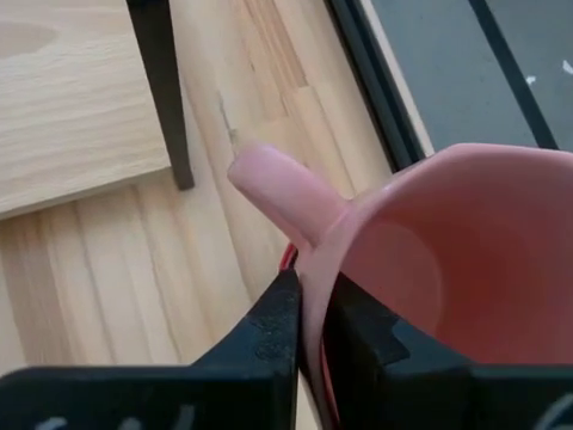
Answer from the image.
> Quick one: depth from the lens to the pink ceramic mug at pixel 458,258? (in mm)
134 mm
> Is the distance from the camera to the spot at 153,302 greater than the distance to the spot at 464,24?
nope
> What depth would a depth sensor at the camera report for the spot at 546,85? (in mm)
1457 mm
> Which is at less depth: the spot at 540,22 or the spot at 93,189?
the spot at 93,189
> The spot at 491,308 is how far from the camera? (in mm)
129 mm
